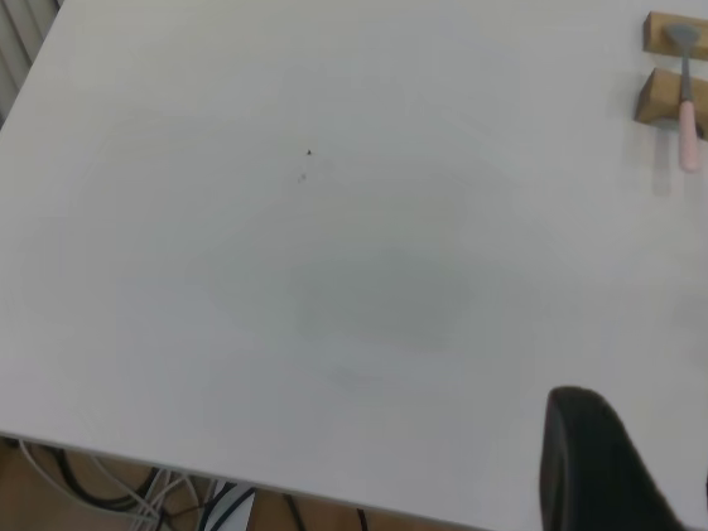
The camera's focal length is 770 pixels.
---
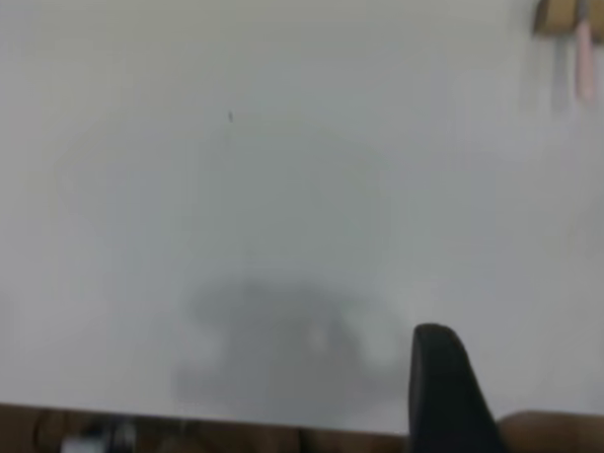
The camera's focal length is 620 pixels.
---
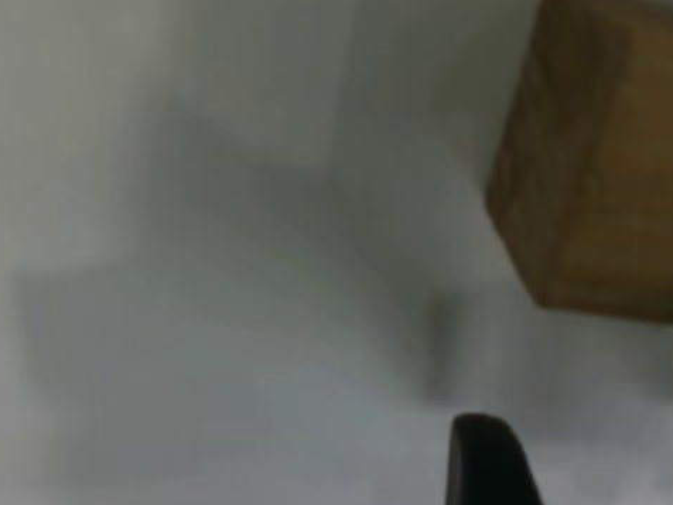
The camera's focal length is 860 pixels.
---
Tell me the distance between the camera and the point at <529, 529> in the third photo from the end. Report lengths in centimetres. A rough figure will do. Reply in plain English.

In camera coordinates, the point at <529, 529> in the third photo from the end has a depth of 45 centimeters.

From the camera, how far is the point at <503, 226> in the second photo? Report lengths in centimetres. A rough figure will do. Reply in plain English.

The point at <503, 226> in the second photo is at a depth of 47 centimeters.

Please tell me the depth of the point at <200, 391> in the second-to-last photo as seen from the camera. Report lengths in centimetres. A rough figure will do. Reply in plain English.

From the lens, the point at <200, 391> in the second-to-last photo is about 46 centimeters away.

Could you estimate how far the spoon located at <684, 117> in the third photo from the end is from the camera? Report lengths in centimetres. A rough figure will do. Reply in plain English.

The z-distance from the camera to the spoon located at <684, 117> in the third photo from the end is 55 centimeters.

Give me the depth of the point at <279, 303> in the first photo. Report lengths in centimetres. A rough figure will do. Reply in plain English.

Measured from the camera, the point at <279, 303> in the first photo is 51 centimeters away.

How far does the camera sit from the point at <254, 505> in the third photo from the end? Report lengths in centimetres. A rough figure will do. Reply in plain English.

The distance between the lens and the point at <254, 505> in the third photo from the end is 134 centimeters.

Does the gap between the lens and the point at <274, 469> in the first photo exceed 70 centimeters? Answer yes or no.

no

